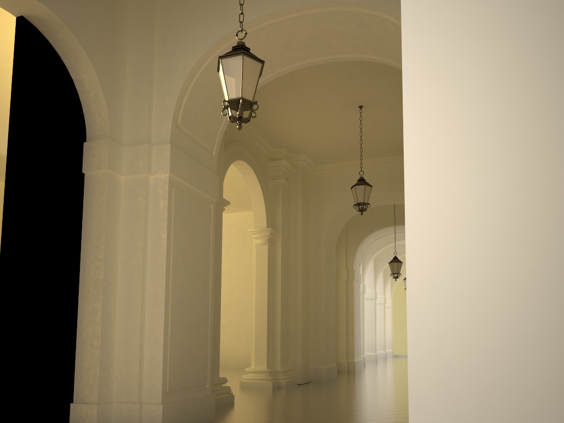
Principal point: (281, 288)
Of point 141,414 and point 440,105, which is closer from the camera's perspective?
point 440,105

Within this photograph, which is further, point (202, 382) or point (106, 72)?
point (202, 382)

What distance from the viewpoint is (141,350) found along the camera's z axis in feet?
21.4

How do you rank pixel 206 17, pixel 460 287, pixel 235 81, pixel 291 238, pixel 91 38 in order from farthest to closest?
pixel 291 238, pixel 206 17, pixel 91 38, pixel 235 81, pixel 460 287

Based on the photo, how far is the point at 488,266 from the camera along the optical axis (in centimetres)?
103

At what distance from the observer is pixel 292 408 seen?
8934 mm

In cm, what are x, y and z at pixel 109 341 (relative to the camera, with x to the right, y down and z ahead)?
(-233, 71, 652)

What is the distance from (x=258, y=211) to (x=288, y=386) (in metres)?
4.77

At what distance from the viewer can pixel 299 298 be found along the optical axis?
45.2 feet

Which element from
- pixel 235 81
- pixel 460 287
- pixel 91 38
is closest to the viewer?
pixel 460 287

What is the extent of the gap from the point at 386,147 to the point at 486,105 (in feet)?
42.9

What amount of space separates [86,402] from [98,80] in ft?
14.1

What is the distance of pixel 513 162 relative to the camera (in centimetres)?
103

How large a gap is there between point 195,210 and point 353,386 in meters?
7.73

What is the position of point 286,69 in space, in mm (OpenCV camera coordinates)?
(75, -3506, 7709)

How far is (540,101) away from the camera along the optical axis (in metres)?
1.02

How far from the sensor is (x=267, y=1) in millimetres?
6457

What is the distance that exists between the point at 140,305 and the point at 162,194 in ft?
5.17

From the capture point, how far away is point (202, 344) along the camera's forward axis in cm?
750

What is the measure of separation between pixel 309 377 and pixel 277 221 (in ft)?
15.4

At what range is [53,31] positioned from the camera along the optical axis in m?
6.03

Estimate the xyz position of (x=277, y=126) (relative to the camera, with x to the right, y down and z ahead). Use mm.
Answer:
(-118, -4070, 12156)

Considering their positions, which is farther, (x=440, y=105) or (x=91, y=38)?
(x=91, y=38)
